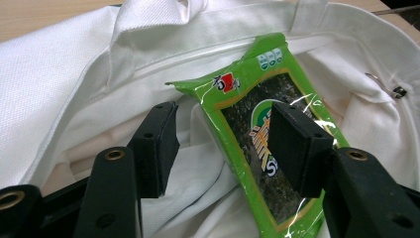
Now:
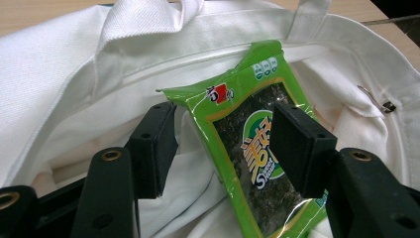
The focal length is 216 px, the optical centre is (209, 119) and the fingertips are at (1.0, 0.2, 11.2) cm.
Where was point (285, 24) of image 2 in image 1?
[288, 16]
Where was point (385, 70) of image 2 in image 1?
[393, 55]
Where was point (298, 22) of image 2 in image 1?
[300, 13]
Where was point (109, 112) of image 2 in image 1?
[122, 104]
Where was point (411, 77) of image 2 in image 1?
[419, 60]
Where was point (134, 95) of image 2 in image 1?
[144, 88]
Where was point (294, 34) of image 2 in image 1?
[297, 25]
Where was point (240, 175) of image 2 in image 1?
[250, 161]
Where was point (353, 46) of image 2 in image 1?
[357, 33]
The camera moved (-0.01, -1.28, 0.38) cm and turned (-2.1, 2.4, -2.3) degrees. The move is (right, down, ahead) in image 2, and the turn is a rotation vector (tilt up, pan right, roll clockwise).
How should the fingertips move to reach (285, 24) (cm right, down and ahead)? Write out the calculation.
In image 1: (288, 16)
Lens distortion: small
Without the rotation = (288, 16) rotated by (2.1, -2.4, 2.3) degrees = (283, 11)
Parallax in y = 11 - 24 = -13 px
Pixels from centre = 11 - 119 = -108 px
Depth = (focal length * move down - pixels from centre * move ahead) / parallax = (216 * (-1.28) - (-108) * 0.38) / (-13) = (-276.48 - (-41.04)) / (-13) = -235.44 / (-13) = 18.1 cm
Right of the camera = (x - centre x) * depth / focal length = (285 - 209) * 18.1 / 216 = 6.4 cm
Down from the camera = (y - centre y) * depth / focal length = (24 - 119) * 18.1 / 216 = -8.0 cm
Offset = (right, down, depth) - fingertips = (6.4, -8.0, 18.1) - (1.0, 0.2, 11.2) = (5.4, -8.2, 6.9) cm
Between the fingers? no
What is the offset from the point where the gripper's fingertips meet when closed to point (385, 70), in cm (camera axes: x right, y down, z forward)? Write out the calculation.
In image 1: (393, 55)
Lens distortion: small
Without the rotation = (393, 55) rotated by (2.1, -2.4, 2.3) degrees = (382, 56)
Parallax in y = 56 - 70 = -14 px
Pixels from centre = 56 - 119 = -63 px
Depth = (focal length * move down - pixels from centre * move ahead) / parallax = (216 * (-1.28) - (-63) * 0.38) / (-14) = (-276.48 - (-23.94)) / (-14) = -252.54 / (-14) = 18.0 cm
Right of the camera ~ 14.9 cm
Down from the camera ~ -4.1 cm
Offset = (right, down, depth) - fingertips = (14.9, -4.1, 18.0) - (1.0, 0.2, 11.2) = (13.9, -4.3, 6.8) cm
Between the fingers? no
